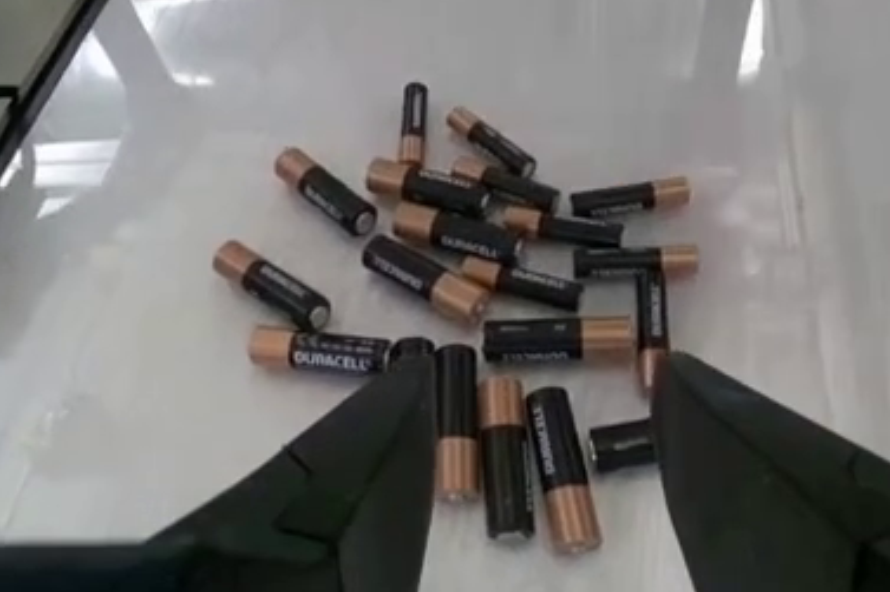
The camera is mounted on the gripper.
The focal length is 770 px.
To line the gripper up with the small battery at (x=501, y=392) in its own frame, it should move 1 mm left and 65 mm down.
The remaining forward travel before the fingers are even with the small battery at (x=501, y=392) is 114 mm.
